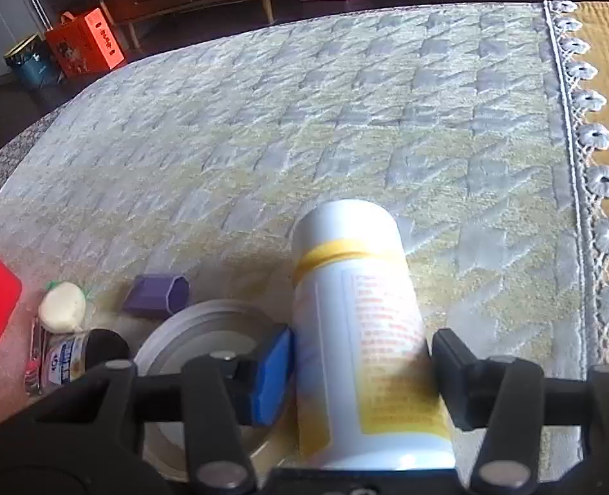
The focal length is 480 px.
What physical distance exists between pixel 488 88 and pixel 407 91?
0.176 feet

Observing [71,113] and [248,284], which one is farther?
[71,113]

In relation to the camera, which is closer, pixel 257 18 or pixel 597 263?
pixel 597 263

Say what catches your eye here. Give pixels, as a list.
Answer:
- yellow band [333, 254]

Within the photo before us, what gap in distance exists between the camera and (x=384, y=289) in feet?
0.474

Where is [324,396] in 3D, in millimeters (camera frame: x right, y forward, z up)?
(5, 124, -40)

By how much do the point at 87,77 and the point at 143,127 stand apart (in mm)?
2164

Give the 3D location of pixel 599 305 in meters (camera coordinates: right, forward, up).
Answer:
(0.114, 0.162, -0.024)

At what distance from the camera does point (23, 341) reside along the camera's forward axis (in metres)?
0.268

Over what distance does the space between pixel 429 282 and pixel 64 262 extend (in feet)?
0.807

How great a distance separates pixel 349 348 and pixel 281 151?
0.190 metres

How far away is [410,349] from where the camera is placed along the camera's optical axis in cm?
12.9

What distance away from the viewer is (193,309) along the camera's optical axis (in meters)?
0.201

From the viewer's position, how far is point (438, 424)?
0.374 feet

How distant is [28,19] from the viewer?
2322 millimetres

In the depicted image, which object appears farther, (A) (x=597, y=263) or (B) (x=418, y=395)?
(A) (x=597, y=263)

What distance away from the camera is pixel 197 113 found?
14.67 inches

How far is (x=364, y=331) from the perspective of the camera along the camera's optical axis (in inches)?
5.22
